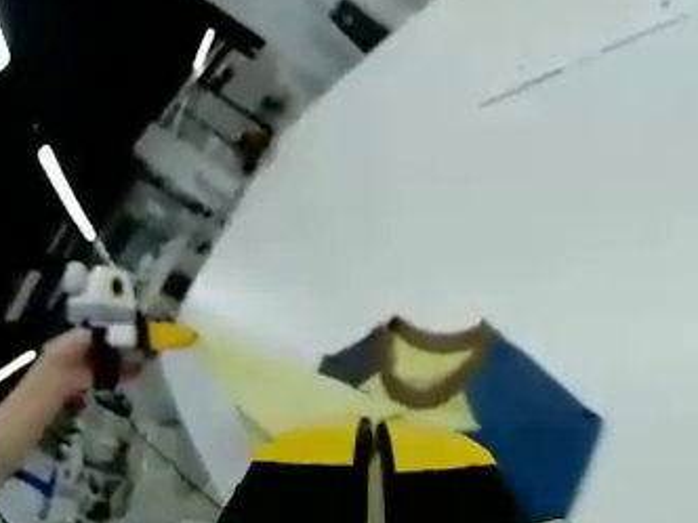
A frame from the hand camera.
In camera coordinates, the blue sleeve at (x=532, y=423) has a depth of 23 centimetres.
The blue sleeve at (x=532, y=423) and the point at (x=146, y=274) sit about 590 centimetres from each other.
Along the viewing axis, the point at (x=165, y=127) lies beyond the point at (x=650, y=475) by 509 centimetres.
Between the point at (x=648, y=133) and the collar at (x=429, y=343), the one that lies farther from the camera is the collar at (x=429, y=343).
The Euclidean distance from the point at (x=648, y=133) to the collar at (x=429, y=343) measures 24 centimetres.
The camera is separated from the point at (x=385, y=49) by 118 centimetres.
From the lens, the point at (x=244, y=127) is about 566 centimetres away.
